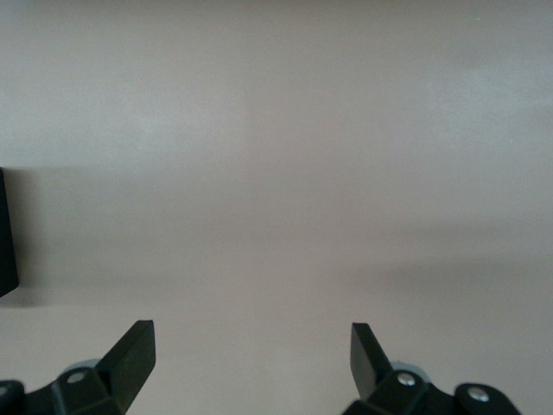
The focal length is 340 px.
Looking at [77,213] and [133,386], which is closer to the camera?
[133,386]

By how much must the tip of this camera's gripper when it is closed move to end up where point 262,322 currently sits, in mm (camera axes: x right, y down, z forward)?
(-18, 141, 428)

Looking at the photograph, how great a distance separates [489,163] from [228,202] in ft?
1.404

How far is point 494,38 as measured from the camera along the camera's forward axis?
0.504 metres

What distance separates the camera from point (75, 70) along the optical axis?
54.5cm

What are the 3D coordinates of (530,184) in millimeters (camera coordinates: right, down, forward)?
(406, -39, 533)

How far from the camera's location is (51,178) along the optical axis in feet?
1.884

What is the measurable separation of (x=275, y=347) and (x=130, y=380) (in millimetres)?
508

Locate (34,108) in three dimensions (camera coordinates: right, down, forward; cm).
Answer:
(-41.0, -16.9, 55.7)

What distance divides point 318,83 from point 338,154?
11.6cm

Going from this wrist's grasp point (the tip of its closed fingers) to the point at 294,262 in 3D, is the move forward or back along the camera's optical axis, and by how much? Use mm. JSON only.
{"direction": "forward", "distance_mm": 409}

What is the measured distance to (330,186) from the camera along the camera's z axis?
1.806 feet

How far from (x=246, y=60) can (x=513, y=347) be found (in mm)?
663

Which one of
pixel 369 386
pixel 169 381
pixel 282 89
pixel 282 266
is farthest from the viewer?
pixel 169 381

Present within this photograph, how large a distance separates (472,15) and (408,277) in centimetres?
42.1

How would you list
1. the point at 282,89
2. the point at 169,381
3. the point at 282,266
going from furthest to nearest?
the point at 169,381 → the point at 282,266 → the point at 282,89

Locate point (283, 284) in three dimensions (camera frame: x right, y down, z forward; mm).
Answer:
(9, 132, 579)

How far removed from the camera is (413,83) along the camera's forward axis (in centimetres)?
52.0

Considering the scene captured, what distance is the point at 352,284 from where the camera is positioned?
57.3cm

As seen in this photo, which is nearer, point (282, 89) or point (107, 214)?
point (282, 89)

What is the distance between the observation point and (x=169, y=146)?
21.84 inches

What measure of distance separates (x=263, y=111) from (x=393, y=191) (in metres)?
0.247

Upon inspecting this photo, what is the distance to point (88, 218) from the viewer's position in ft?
1.906

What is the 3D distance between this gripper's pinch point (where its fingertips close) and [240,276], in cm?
42.5

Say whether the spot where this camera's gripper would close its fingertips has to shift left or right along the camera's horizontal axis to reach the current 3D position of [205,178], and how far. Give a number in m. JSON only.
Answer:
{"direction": "left", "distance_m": 0.112}

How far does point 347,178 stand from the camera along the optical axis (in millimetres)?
547

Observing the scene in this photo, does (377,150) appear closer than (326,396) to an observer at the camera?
Yes
